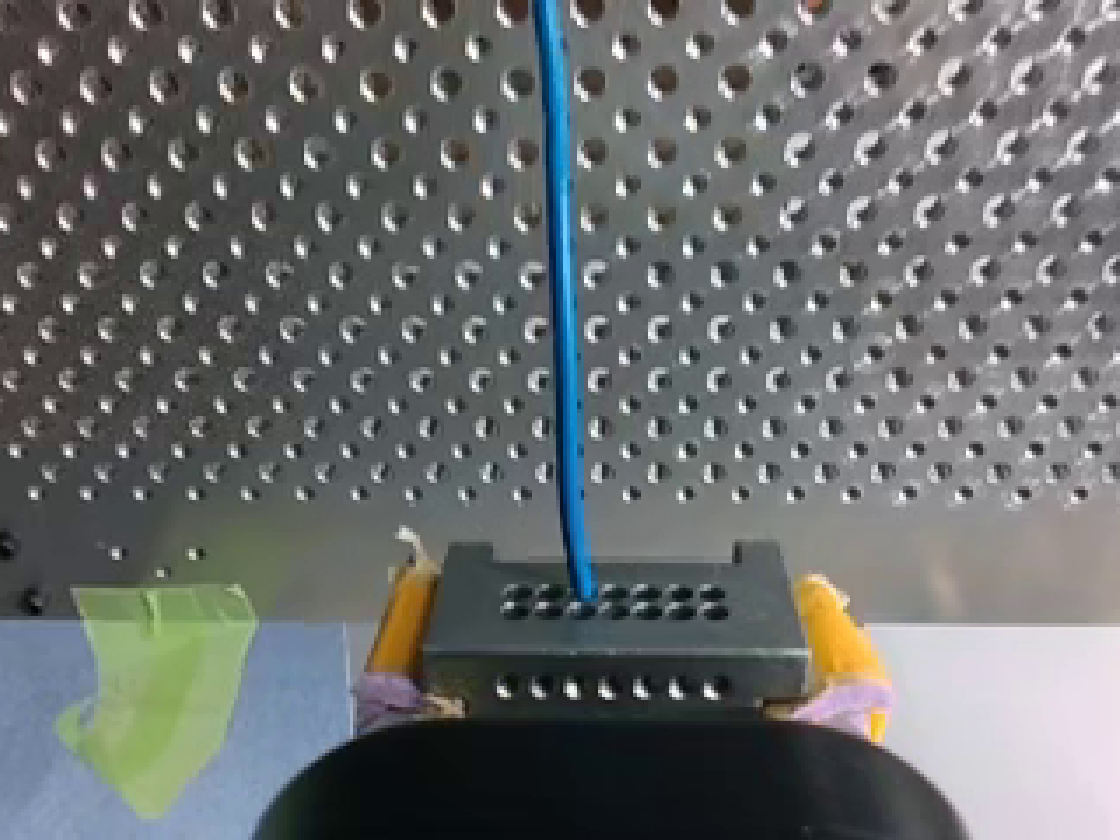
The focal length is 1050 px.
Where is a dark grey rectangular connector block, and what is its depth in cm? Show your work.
Position in the image: (684, 645)
Endpoints: (428, 630), (799, 630)
Apparent size = 799 − 428 = 371 px
Real size ≈ 3.9 cm
Depth = focal length × real size / apparent size = 1050 × 3.9 / 371 = 11.0 cm
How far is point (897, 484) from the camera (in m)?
0.37
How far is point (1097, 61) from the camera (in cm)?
27.9
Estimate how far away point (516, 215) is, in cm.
31.1
